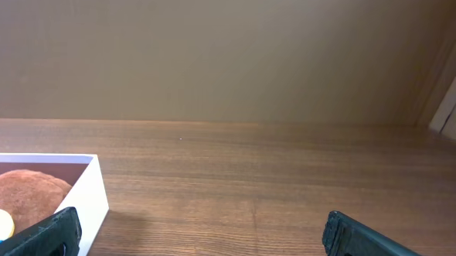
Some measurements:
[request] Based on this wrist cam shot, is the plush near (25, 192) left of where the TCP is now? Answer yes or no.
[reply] Yes
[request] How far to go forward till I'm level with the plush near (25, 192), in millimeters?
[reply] About 140 mm
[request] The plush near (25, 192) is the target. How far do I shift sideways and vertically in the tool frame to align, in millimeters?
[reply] Left by 194 mm; down by 101 mm
